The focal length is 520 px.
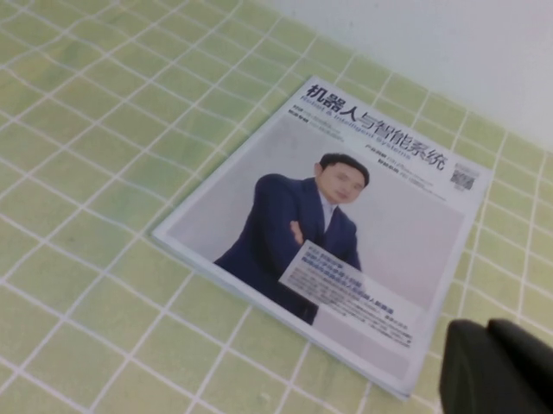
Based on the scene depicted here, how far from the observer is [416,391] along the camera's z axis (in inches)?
14.40

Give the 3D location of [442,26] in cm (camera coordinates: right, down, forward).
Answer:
(17.8, -20.5, 56.2)

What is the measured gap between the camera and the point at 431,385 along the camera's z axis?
37.2 cm

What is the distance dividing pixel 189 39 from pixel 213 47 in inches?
1.02

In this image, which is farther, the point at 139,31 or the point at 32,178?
the point at 139,31

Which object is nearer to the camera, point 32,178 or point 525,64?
point 32,178

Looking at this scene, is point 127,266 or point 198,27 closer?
point 127,266

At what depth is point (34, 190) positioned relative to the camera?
0.386 metres

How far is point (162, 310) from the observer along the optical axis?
35.3 cm

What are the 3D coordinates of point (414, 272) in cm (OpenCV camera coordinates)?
(11.5, 4.5, 43.2)

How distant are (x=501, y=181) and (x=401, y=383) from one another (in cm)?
27.6

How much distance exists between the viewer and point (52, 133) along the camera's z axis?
42.4 cm

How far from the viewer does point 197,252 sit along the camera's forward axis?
0.389 metres

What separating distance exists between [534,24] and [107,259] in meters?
0.459

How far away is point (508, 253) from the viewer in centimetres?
47.9

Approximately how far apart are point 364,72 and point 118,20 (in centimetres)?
27.1

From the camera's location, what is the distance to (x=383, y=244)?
0.443 m

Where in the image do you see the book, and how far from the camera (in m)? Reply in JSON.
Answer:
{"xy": [337, 224], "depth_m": 0.443}
